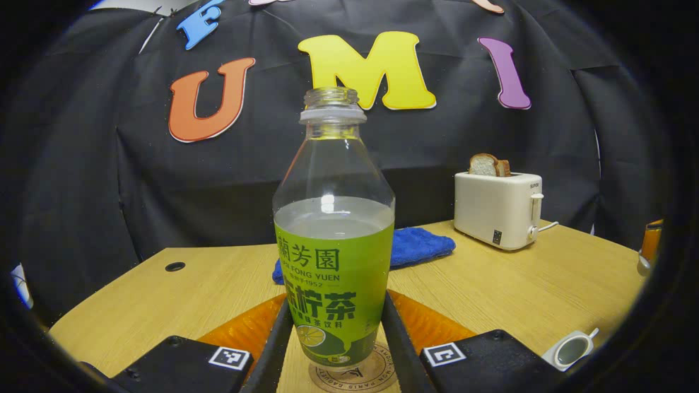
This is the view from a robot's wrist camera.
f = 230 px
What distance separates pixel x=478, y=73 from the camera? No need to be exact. 49 cm.
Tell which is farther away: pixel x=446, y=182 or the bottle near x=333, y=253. Pixel x=446, y=182.
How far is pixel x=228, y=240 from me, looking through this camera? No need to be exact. 53 cm.
